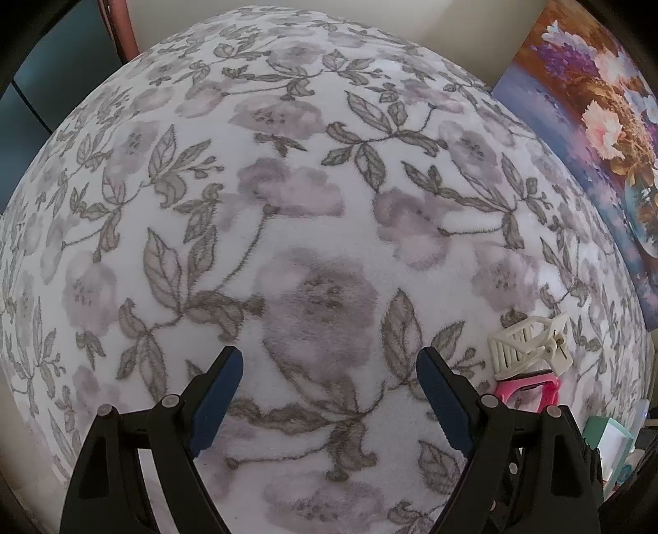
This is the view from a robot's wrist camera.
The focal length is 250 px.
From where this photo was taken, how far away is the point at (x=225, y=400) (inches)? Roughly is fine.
I'd estimate 3 in.
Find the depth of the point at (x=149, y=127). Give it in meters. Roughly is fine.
It's roughly 0.15 m from the lens.
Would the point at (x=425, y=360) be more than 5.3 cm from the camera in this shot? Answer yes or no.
Yes
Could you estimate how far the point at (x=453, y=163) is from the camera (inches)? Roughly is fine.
It's roughly 7 in from the lens.
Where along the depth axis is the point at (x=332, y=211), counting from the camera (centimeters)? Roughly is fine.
I'd say 15 cm.
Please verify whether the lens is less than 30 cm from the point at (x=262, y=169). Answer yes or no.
Yes
